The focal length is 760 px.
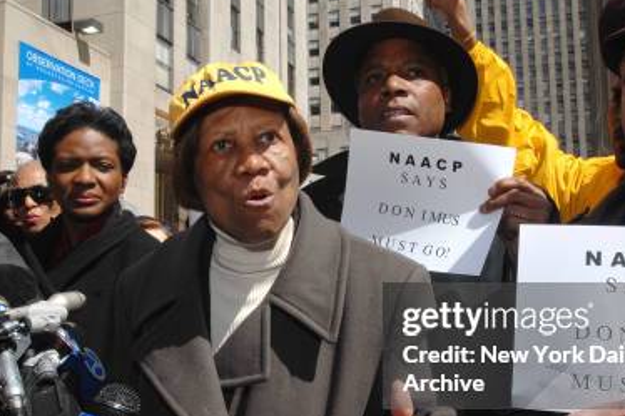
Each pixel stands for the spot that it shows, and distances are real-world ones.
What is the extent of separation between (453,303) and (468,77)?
54.2 inches

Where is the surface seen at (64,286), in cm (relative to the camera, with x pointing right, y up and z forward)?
(-104, -33, 316)

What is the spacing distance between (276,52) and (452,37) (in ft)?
118

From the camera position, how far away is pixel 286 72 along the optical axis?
130 ft

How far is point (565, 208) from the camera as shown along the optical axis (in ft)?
10.0

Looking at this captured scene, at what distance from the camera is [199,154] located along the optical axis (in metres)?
2.22

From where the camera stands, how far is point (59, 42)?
21.8 metres

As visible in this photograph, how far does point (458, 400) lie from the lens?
5.30 ft

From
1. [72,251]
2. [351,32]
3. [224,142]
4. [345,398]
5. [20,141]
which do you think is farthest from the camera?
[20,141]

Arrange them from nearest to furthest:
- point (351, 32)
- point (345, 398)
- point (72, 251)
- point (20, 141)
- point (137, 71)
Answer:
1. point (345, 398)
2. point (351, 32)
3. point (72, 251)
4. point (20, 141)
5. point (137, 71)

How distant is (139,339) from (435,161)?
1.06 m

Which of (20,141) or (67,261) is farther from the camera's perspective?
(20,141)

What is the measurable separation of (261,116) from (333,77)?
0.91 metres

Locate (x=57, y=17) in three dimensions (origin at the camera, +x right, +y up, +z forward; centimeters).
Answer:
(-886, 661, 2651)

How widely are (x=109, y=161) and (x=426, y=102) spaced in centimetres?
152

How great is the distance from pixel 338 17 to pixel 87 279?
77.7 meters

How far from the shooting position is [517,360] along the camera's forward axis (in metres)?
1.55

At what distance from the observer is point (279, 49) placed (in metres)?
38.5

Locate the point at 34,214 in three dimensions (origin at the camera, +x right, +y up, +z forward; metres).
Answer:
(-1.45, -0.03, 3.93)

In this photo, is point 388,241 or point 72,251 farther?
point 72,251

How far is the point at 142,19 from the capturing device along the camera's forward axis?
26.1 m

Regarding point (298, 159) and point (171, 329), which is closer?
point (171, 329)

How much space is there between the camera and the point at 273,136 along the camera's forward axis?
2.19 metres
